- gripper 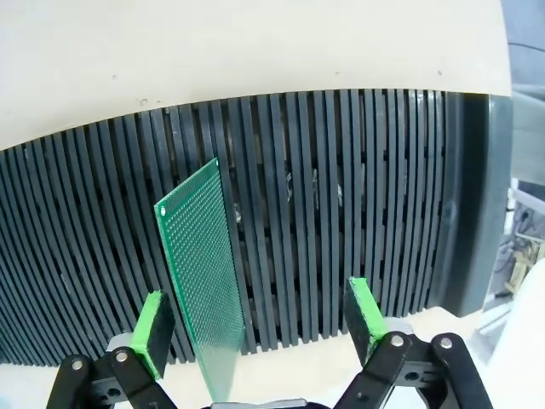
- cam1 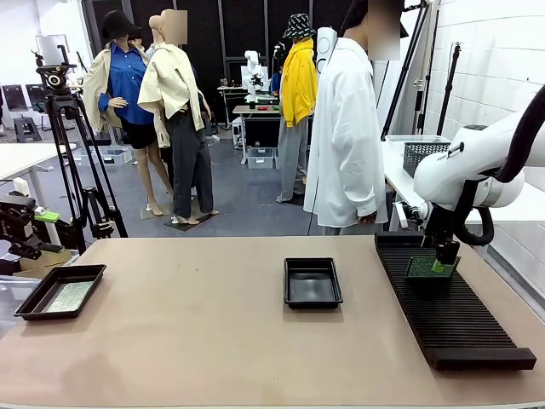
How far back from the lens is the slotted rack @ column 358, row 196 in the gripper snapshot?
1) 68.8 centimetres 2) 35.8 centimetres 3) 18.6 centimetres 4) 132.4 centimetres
3)
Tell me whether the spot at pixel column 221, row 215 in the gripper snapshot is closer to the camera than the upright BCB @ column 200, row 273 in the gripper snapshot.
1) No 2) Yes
1)
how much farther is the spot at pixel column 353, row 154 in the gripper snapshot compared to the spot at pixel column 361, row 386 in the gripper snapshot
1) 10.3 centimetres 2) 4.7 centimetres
1)
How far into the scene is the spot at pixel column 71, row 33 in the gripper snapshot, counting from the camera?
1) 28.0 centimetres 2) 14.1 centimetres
2)
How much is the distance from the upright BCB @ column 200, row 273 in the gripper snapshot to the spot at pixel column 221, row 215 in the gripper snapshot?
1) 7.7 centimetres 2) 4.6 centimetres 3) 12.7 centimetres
2)
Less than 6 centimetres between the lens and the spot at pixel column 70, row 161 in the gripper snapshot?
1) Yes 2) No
2)
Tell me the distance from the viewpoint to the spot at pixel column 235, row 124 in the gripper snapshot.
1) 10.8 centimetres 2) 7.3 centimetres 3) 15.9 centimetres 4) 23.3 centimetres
3)
